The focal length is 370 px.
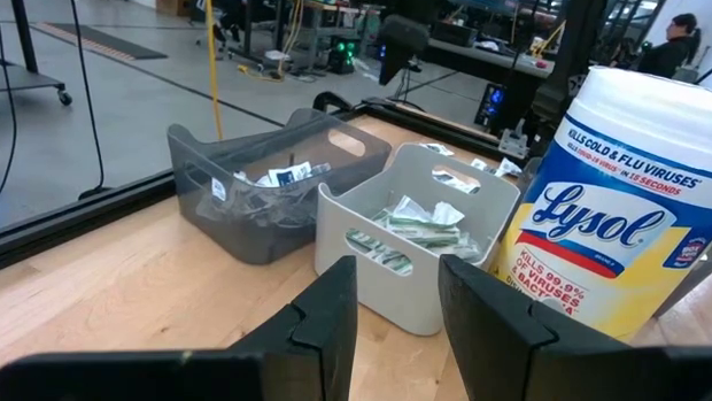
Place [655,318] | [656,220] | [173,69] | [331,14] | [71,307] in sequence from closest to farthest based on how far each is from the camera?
[656,220] → [71,307] → [655,318] → [173,69] → [331,14]

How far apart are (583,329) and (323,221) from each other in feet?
0.789

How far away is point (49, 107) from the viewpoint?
218.6cm

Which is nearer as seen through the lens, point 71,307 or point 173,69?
point 71,307

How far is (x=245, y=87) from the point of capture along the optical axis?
311.9cm

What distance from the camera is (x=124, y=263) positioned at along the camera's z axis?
0.285 metres

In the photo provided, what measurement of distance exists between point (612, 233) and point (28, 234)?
39.3 cm

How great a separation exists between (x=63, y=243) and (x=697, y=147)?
16.26 inches

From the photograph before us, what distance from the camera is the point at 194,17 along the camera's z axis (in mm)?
4499

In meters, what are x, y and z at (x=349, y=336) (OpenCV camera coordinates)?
(-0.001, 0.032, 0.087)

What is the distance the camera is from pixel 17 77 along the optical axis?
221.1 centimetres

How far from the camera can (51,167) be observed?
170.0cm

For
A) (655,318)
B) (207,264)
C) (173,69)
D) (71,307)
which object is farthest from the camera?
(173,69)

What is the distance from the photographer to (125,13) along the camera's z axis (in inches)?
167.21

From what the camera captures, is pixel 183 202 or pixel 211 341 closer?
pixel 211 341

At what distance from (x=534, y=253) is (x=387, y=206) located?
22.1 cm

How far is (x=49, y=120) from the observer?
81.47 inches

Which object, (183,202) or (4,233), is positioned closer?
(4,233)

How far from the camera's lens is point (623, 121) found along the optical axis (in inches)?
7.57

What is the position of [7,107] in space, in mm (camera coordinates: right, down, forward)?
(-1923, -513, 2065)

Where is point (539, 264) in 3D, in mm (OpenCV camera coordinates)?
(116, 41, 233)

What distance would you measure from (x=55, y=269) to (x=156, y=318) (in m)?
0.089

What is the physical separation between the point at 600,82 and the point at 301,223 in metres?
0.237
